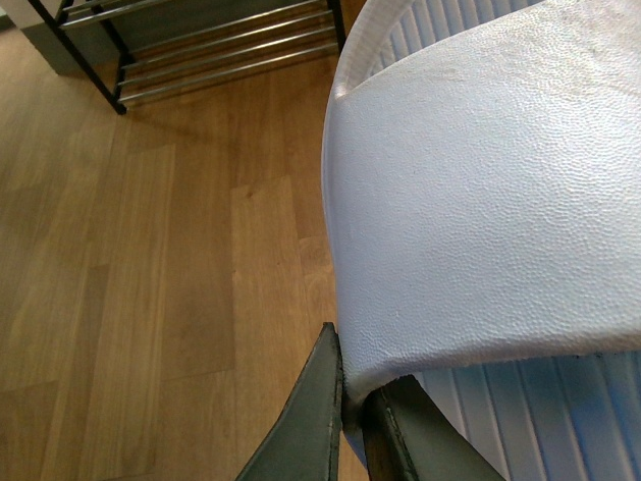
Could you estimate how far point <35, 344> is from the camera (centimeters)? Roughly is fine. Approximately 68 centimeters
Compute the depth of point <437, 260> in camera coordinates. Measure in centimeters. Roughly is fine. Approximately 7 centimeters
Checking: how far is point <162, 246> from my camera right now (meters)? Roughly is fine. Approximately 0.73 meters
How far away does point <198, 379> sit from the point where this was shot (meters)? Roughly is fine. Approximately 0.59 meters
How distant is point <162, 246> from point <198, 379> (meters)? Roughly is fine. Approximately 0.26 meters
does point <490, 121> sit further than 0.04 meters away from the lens Yes
